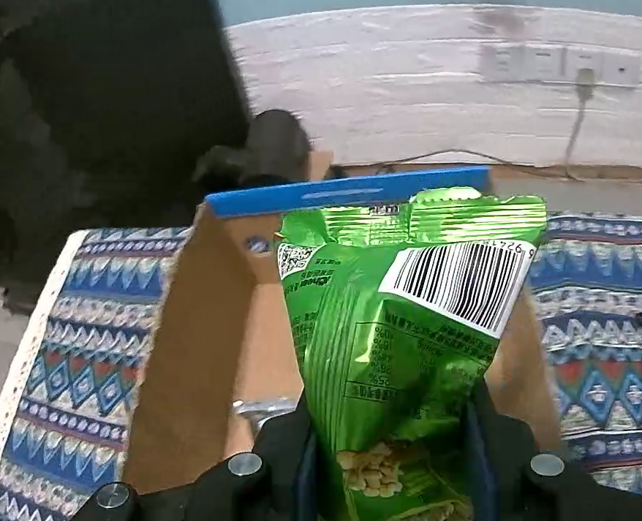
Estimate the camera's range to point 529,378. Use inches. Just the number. 8.3
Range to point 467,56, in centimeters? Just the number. 75.4
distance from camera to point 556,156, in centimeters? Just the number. 87.7
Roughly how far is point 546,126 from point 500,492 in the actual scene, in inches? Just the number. 36.7
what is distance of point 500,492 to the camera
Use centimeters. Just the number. 6.8
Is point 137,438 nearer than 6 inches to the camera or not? nope
